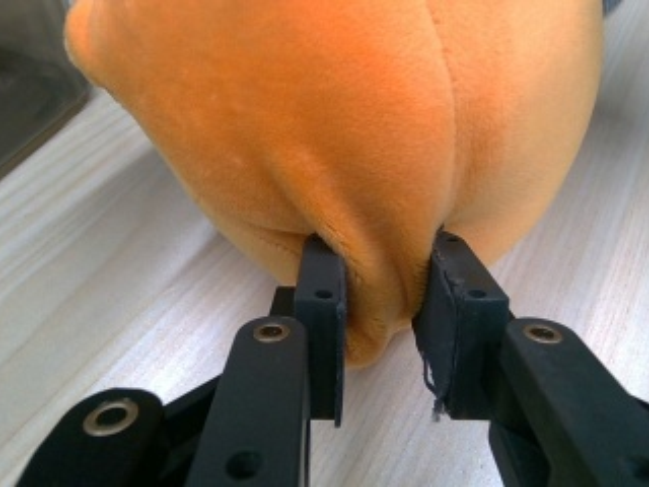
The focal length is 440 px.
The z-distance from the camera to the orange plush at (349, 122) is 9 cm.
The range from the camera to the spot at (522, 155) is 10 cm.
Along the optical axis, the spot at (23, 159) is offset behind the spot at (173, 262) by 3 cm.
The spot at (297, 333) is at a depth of 7 cm.
